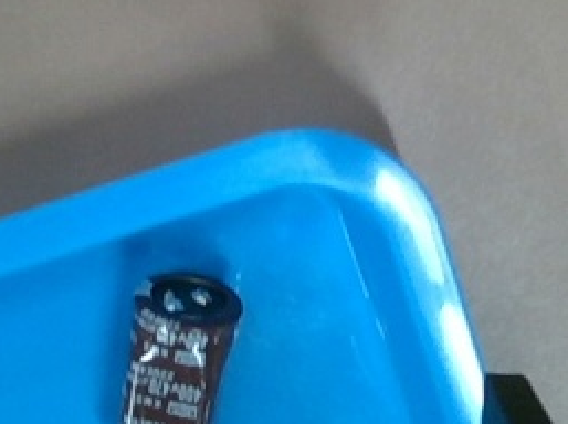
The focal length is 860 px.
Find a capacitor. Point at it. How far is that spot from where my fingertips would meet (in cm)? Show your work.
Where the fingertips would meet: at (229, 421), depth ≈ 16.4 cm
Capacitor: at (173, 396), depth ≈ 22.4 cm
Forward = object depth − fingertip depth = 22.4 − 16.4 = 6.0 cm
Right of the fingertips ≈ -1.9 cm
Down from the fingertips ≈ 1.6 cm
Straight-line distance = √(forward² + right² + down²) = √(6.0² + (-1.9)² + 1.6²) = 6.5 cm
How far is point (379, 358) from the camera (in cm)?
25.6
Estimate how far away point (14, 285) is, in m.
0.245
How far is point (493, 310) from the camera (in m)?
0.256
